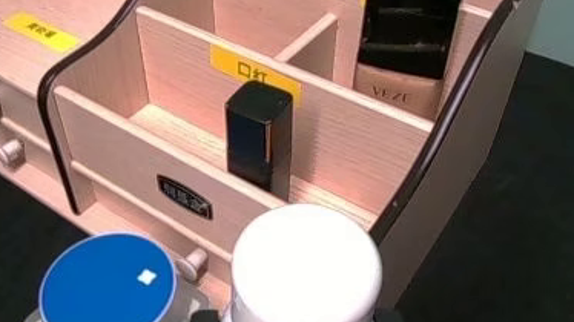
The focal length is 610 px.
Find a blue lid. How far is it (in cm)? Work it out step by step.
Pixel: (106, 292)
Edges: (40, 289), (174, 289)
Apparent size = 174 - 40 = 134 px
True size: about 5.3 cm
Depth = focal length * true size / apparent size = 610 * 5.3 / 134 = 24.1 cm
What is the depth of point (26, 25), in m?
0.327
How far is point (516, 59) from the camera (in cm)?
30.3
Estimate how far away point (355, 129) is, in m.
0.254
